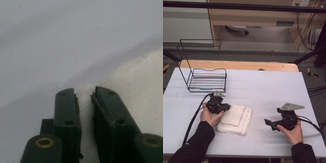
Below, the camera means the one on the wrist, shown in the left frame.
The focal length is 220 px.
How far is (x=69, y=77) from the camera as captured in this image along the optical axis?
12.7 cm

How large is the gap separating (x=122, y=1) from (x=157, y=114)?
3.96 inches

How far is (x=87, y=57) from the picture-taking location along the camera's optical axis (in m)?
0.137

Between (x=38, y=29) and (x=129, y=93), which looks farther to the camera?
(x=38, y=29)

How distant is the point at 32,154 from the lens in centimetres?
6.0

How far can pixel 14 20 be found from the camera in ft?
0.449

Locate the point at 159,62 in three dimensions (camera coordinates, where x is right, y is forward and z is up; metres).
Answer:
(0.035, 0.106, 0.008)

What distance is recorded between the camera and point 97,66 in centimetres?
13.5

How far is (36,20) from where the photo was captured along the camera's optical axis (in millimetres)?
141

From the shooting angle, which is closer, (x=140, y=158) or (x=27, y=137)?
(x=140, y=158)

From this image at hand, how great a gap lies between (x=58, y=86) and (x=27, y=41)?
3.3cm

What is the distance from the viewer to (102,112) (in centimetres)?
8.2

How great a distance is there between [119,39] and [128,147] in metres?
0.092

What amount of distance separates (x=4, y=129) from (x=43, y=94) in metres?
0.027

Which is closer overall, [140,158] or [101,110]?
[140,158]

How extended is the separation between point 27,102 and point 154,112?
2.41 inches

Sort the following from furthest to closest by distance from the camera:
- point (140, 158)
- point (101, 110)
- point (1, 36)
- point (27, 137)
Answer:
1. point (1, 36)
2. point (27, 137)
3. point (101, 110)
4. point (140, 158)

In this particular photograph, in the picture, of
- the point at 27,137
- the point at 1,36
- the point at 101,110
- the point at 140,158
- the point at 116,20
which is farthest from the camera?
the point at 116,20

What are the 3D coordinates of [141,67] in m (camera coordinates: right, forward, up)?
(0.026, 0.102, 0.006)

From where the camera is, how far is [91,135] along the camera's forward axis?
0.314ft

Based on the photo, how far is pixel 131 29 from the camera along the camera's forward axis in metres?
0.156

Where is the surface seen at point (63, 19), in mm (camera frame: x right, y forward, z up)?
(-12, 146, 40)

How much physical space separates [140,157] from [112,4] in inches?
5.01
